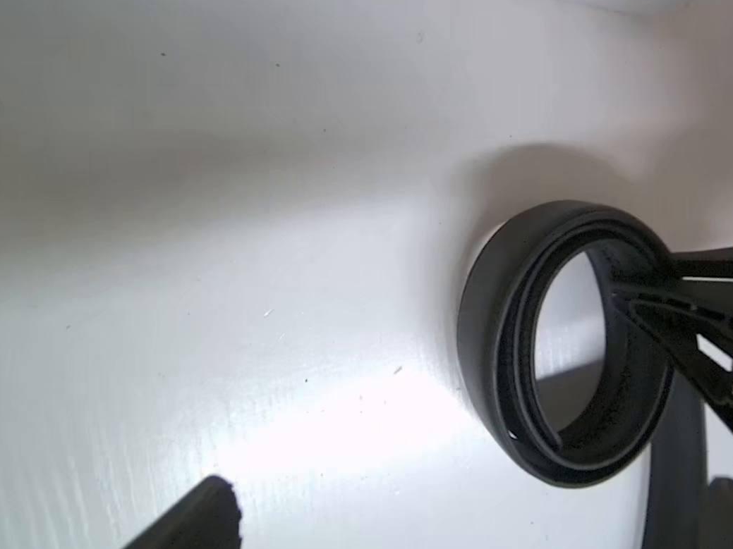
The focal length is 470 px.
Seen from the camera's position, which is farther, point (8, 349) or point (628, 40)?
point (628, 40)

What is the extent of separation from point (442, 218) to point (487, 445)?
10.4 centimetres

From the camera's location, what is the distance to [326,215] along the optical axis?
0.622 feet

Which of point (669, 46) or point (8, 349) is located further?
point (669, 46)

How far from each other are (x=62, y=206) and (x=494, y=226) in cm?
15.4

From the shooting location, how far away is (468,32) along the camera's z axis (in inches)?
7.37

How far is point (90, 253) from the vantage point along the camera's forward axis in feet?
0.581

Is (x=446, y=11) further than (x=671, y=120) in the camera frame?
No

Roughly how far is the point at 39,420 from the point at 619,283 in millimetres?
230

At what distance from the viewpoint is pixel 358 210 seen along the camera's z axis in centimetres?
19.2

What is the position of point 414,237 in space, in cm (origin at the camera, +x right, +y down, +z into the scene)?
(2.1, -1.5, 19.8)

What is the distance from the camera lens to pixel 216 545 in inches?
3.93

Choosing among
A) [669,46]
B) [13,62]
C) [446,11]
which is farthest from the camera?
[669,46]

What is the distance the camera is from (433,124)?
0.191m

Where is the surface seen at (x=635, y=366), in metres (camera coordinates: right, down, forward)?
(0.135, 0.044, 0.219)

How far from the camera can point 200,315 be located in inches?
7.37

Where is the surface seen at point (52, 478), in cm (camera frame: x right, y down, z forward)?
(-9.9, 6.1, 18.7)

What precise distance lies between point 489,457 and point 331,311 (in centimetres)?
10.3

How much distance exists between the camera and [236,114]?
17.7 centimetres

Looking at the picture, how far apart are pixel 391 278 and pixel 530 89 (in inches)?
3.96

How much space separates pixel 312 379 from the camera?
0.200 metres

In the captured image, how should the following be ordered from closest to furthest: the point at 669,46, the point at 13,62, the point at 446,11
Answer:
1. the point at 13,62
2. the point at 446,11
3. the point at 669,46

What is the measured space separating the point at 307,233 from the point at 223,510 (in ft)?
0.342
